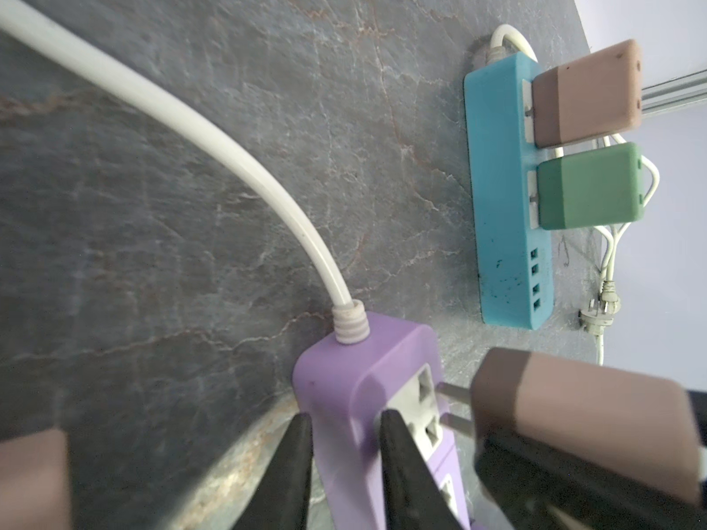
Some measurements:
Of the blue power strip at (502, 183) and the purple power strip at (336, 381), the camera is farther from the blue power strip.
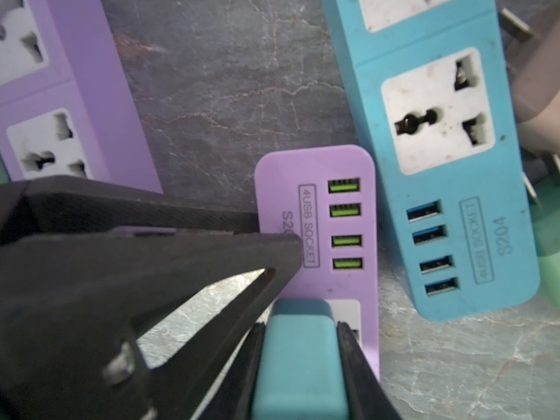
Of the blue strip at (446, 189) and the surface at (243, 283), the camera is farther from the surface at (243, 283).
